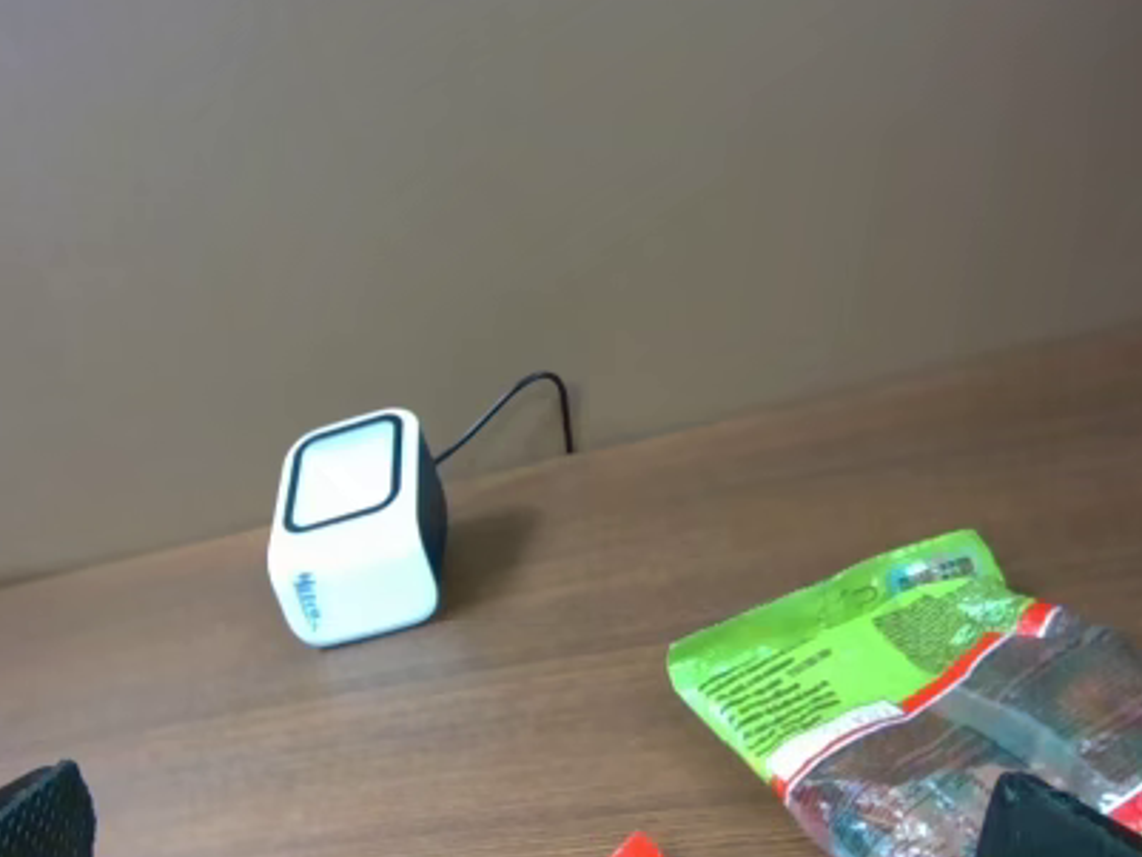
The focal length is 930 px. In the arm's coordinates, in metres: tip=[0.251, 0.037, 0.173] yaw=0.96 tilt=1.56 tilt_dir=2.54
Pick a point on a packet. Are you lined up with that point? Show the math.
Packet: pixel (907, 681)
Spot straight below the gripper: below the image
Offset right in the image ≈ 0.082 m
Offset up in the image ≈ 0.187 m
Image right, in the arm's axes = (cos(yaw), sin(yaw)) = (cos(0.96), sin(0.96)) = (0.574, 0.819)
Image up, in the arm's axes = (-sin(yaw), cos(yaw)) = (-0.819, 0.574)
Move = offset right · image right + offset up · image up = 0.082 · (0.574, 0.819) + 0.187 · (-0.819, 0.574) = (-0.106, 0.174) m
Goal = tip + move = (0.251, 0.037) + (-0.106, 0.174) = (0.145, 0.211) m
Distance to move = √((-0.106)² + 0.174²) = 0.204 m
Lined up (within 0.02 m)? 0.204 ≥ 0.02, so no
